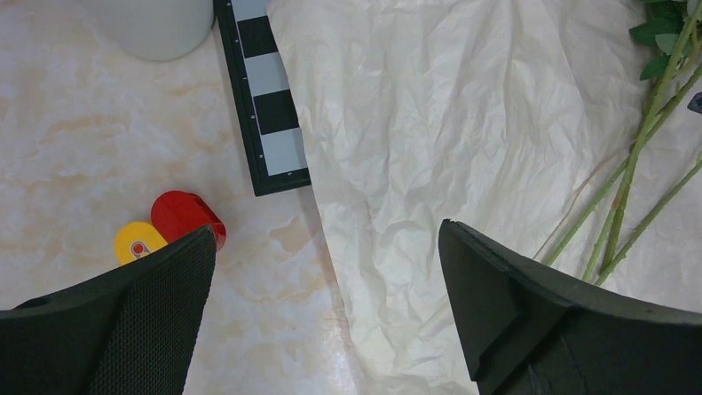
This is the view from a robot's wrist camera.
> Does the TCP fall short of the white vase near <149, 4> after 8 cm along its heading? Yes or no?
Yes.
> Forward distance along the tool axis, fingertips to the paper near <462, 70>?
20 cm or so.
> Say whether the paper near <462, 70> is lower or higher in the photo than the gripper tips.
The paper near <462, 70> is higher in the photo.
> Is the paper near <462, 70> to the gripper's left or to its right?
From what I can see, right.
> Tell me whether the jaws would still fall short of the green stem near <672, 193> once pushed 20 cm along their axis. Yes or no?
No.
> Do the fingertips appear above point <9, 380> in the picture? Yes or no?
Yes.
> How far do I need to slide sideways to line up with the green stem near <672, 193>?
It comes to 33 cm to the right.
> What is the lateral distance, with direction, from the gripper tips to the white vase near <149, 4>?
It comes to 13 cm to the left.
